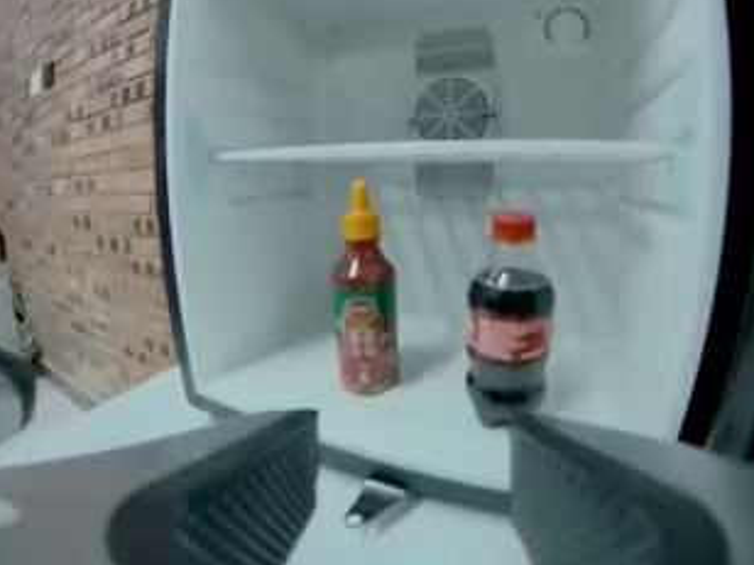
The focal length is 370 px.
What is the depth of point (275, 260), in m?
0.389
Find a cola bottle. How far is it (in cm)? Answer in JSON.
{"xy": [512, 321], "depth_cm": 22.5}
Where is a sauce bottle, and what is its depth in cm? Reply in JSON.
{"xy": [363, 289], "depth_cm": 28.4}
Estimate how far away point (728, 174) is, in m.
0.143
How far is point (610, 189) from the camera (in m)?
0.339
